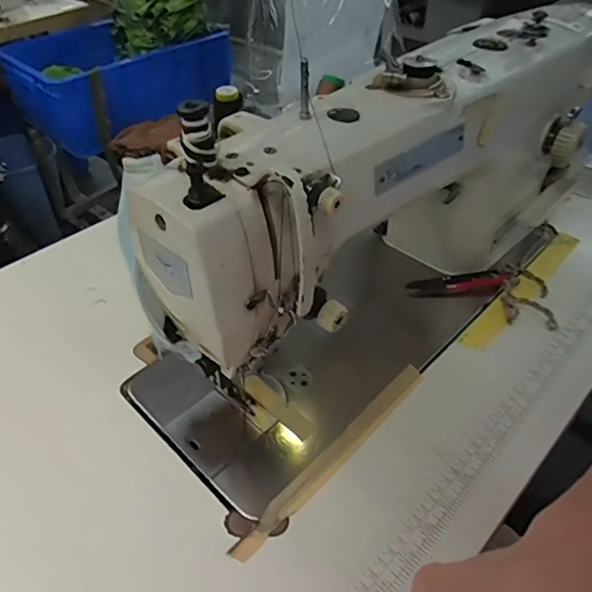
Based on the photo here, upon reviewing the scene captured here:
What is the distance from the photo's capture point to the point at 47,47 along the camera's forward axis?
1632 millimetres

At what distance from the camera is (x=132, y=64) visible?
1.388 meters

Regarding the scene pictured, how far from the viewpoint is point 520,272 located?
0.567 metres

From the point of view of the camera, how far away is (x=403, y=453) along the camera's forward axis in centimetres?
41.5

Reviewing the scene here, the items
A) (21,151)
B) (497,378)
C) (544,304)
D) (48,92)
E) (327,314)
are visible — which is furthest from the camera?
(21,151)

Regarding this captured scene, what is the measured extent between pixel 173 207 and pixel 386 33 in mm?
766

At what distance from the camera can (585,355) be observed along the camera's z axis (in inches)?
19.45

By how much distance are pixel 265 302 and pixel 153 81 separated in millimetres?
1371

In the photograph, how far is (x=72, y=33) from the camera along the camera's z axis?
5.385ft

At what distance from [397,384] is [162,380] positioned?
0.218 metres

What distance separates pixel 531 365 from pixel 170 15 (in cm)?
144.6

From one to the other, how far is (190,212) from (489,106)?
0.924ft

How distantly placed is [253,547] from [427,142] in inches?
12.12

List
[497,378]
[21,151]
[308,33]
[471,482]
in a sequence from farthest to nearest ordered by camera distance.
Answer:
[21,151] > [308,33] > [497,378] > [471,482]

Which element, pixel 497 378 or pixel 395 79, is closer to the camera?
pixel 395 79

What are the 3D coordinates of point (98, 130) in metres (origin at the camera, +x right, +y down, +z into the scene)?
(-0.522, -0.436, 1.366)

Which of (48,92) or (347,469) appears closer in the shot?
(347,469)

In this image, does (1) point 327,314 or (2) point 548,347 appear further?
(2) point 548,347

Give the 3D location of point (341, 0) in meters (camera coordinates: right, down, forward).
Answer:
(0.067, -0.437, 0.765)

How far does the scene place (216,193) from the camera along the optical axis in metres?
0.283

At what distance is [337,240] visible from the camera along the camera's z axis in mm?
353

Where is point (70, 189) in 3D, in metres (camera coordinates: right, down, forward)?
(-0.975, -0.459, 2.241)

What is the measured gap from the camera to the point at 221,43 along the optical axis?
1569 mm
